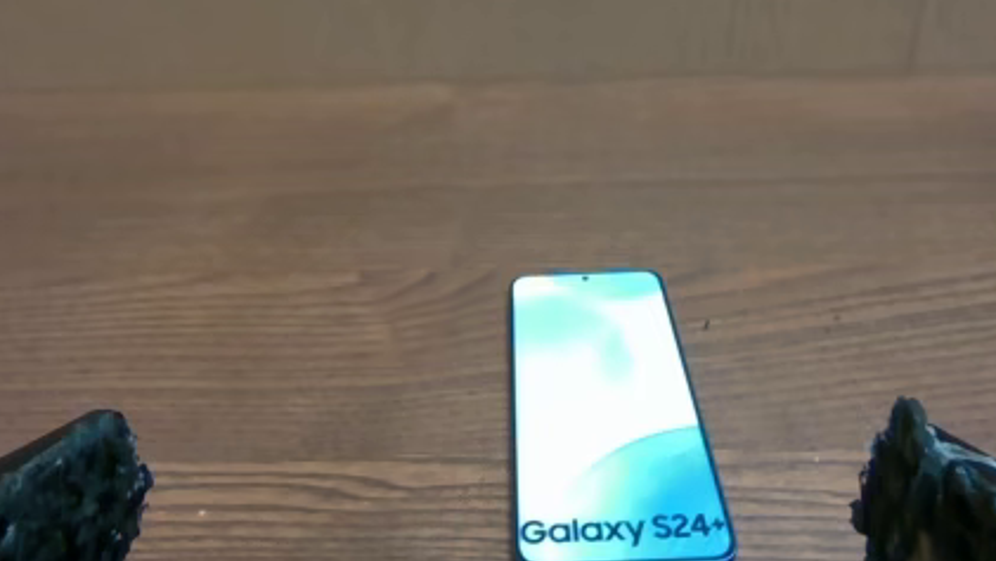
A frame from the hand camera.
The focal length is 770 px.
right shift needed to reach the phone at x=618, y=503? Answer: Yes
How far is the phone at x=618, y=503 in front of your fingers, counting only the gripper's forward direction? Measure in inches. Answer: About 4.8 in.
